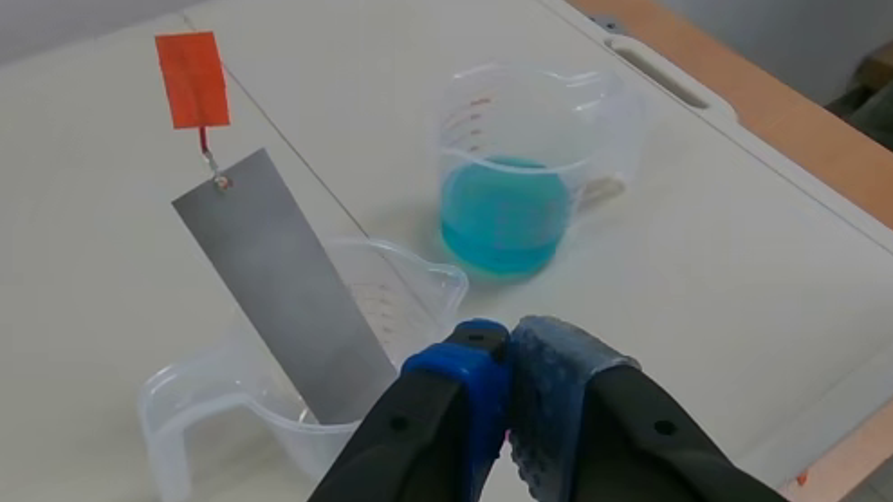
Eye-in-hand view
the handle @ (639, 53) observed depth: 55.8 cm.
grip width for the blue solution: 7.0 cm.
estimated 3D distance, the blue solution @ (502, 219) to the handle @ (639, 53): 27.5 cm.
